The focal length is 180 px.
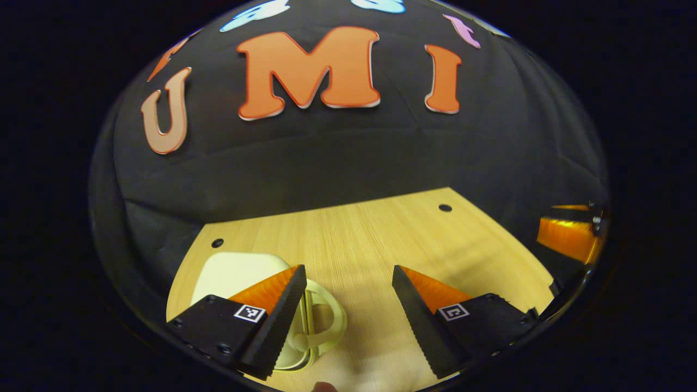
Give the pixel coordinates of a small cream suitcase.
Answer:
(231, 274)

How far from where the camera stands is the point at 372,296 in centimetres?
35.2

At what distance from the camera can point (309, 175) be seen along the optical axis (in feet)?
1.706

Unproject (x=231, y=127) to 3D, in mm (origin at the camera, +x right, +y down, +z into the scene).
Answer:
(-313, -222, 356)

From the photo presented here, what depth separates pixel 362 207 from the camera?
690mm

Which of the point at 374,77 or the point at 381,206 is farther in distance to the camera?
the point at 381,206

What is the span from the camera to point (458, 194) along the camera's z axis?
718 mm

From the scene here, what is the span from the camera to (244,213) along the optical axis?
1.876ft

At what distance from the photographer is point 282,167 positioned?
1.589 ft

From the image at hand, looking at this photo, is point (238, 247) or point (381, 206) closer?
point (238, 247)

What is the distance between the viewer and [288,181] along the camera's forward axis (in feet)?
1.709

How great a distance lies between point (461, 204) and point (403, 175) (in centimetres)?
31.5

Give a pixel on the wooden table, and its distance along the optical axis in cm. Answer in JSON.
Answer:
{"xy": [375, 239], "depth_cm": 52.9}

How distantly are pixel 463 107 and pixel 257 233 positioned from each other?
3.123 feet

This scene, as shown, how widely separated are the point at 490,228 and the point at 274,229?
2.707ft

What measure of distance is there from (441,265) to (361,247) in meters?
0.246

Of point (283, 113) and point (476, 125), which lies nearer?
point (283, 113)

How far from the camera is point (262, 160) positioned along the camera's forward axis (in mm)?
452

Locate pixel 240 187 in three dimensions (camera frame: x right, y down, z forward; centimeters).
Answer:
(-34.8, -4.6, 49.2)
